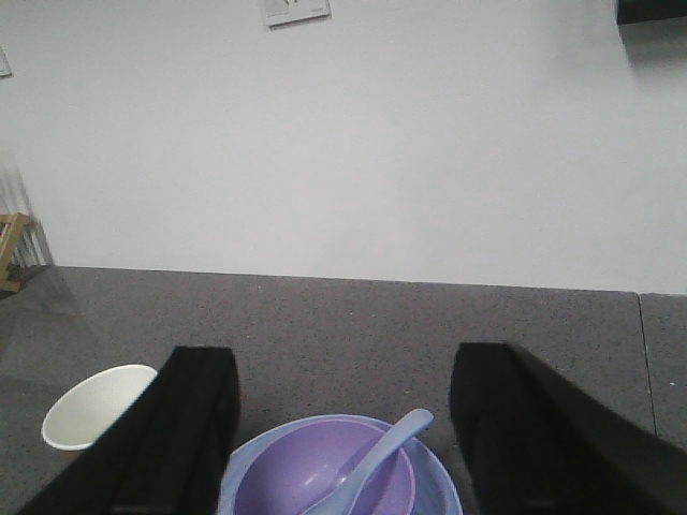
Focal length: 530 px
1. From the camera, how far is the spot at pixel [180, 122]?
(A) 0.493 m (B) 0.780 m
B
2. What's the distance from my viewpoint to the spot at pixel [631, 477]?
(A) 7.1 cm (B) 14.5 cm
A
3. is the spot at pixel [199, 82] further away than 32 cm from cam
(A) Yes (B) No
A
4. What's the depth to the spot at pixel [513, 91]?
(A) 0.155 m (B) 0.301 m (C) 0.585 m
C
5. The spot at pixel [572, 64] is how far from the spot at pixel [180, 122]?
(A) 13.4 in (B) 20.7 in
B
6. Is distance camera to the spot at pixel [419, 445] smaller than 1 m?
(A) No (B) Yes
B
